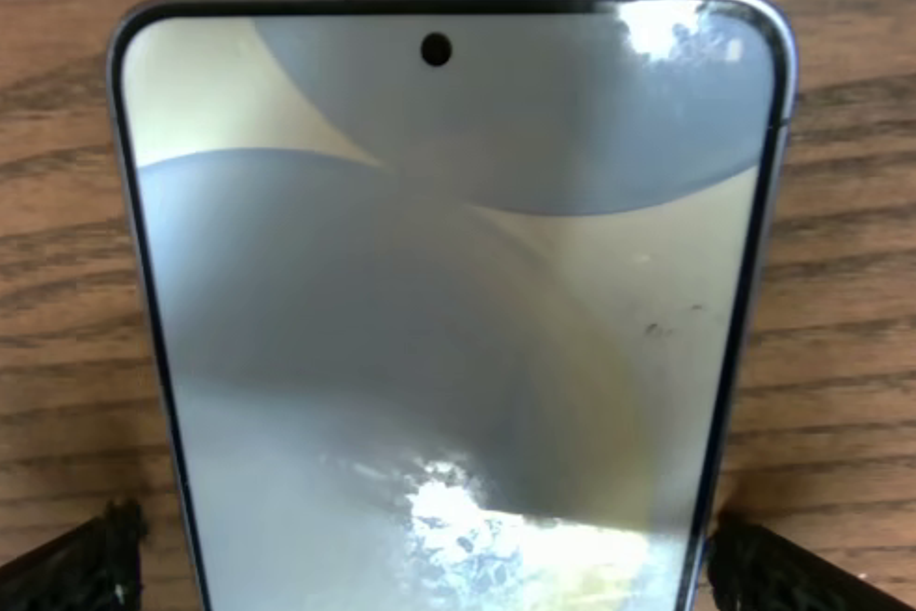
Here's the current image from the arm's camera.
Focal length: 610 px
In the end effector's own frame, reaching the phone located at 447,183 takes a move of 0.2 centimeters to the right, 5.6 centimeters up and 0.6 centimeters forward.
